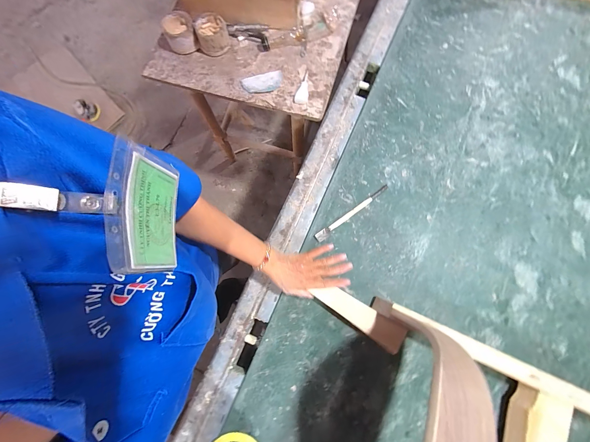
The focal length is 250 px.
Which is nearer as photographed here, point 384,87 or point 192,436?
point 192,436

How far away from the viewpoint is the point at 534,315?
1.712ft

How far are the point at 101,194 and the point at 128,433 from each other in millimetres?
188

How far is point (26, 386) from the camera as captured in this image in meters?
0.113

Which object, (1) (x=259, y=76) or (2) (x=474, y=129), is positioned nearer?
(2) (x=474, y=129)

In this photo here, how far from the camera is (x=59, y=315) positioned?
0.142 meters

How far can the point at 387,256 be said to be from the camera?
0.556 meters

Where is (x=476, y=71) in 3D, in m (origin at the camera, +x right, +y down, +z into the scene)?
(0.475, -0.391, 0.652)

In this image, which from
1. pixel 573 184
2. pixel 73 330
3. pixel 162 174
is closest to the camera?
pixel 73 330

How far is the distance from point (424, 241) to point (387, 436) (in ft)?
1.295

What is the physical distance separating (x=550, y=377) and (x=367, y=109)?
650 millimetres

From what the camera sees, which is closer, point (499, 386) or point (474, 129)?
point (499, 386)

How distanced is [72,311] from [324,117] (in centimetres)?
61.9

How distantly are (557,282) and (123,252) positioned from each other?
30.58 inches

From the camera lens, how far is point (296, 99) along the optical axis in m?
0.659

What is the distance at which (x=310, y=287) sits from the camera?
19.74 inches

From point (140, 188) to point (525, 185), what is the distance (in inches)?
30.07

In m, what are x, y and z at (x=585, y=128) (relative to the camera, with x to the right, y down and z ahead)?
(0.706, -0.223, 0.606)

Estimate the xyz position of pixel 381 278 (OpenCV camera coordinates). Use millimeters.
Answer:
(189, 125, 547)

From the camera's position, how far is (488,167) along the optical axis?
59.5 centimetres

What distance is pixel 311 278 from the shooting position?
0.497m

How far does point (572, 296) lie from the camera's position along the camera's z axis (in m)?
0.524

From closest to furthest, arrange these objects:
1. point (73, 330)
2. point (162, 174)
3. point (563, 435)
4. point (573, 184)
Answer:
point (73, 330) < point (162, 174) < point (563, 435) < point (573, 184)
